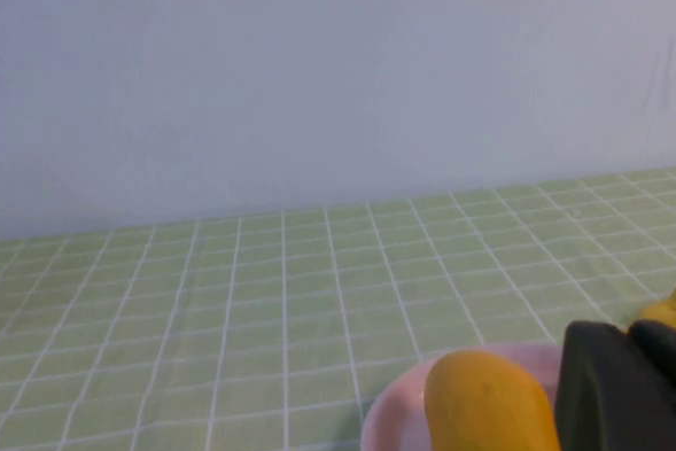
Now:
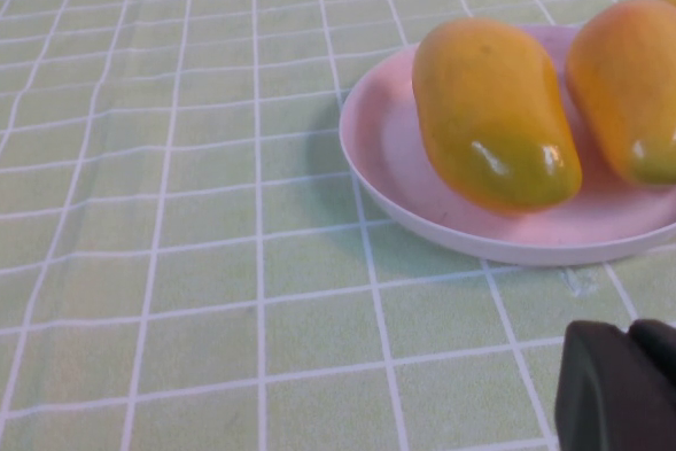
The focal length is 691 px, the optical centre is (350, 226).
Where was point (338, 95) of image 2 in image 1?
[359, 405]
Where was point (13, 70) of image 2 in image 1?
[69, 380]
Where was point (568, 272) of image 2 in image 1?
out of view
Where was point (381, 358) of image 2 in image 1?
out of view
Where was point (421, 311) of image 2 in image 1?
out of view
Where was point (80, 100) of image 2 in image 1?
[128, 410]
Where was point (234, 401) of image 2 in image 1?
out of view
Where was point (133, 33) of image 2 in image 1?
[178, 342]
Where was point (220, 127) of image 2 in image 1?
[253, 439]
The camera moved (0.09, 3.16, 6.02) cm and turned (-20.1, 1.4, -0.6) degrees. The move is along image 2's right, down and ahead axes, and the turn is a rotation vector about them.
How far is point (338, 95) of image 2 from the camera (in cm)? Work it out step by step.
In image 1: (359, 405)
Lens distortion: small
Without the rotation = (359, 405) rotated by (20.1, -1.4, 0.6) degrees = (341, 159)
Parallax in y = 159 - 95 = 64 px
Pixels from centre = 159 - 226 = -67 px
Depth = (focal length * move down - pixels from centre * move ahead) / parallax = (691 * 3.16 - (-67) * 6.02) / 64 = (2183.56 - (-403.34)) / 64 = 2586.9 / 64 = 40.4 cm
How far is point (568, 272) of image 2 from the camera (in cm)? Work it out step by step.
In image 1: out of view, so can't triangulate
Estimated depth ≈ 29.1 cm
